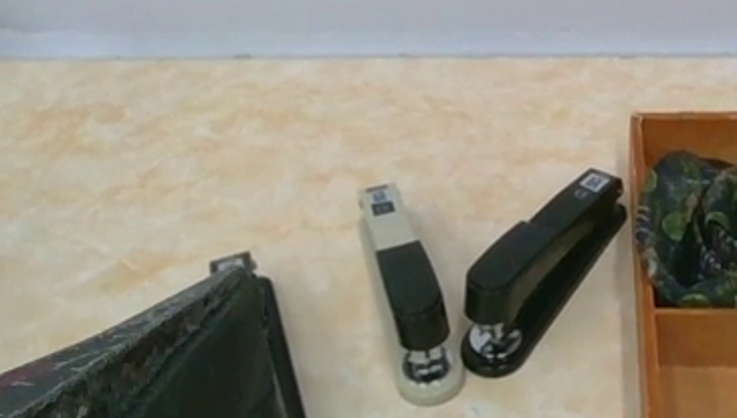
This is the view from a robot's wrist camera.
1. I'm wondering how far the surface at (485, 334) is from the surface at (604, 217). Report lengths in centimeters. Just the number.
11.1
2. depth of the surface at (604, 217)
Report lengths in centimeters. Just the number.
52.2
3. How far away from the viewer does the surface at (227, 330) sit? Report lengths in centimeters. Just the number.
13.9
